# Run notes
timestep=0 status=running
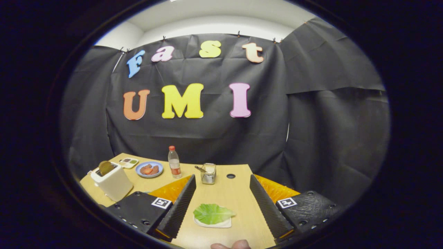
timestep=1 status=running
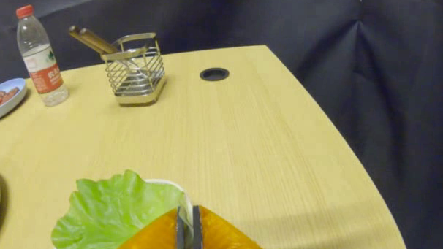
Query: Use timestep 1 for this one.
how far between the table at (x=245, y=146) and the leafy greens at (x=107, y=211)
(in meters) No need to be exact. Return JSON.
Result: {"answer_m": 0.18}
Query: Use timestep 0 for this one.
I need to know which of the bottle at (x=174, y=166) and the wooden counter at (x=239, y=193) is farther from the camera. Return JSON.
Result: {"answer": "bottle"}
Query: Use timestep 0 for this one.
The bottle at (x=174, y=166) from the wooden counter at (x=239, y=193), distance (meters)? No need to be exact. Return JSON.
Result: {"answer_m": 0.39}
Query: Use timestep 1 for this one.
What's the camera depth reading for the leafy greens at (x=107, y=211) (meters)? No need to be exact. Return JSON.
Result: {"answer_m": 0.16}
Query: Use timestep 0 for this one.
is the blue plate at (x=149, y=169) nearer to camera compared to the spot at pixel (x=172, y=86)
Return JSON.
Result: {"answer": true}
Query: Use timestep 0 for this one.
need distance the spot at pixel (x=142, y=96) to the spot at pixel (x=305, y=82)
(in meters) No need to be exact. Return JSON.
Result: {"answer_m": 1.34}
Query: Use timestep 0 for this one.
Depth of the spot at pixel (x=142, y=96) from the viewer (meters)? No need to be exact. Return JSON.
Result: {"answer_m": 0.77}
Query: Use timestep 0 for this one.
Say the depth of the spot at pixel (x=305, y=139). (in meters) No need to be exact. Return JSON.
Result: {"answer_m": 0.64}
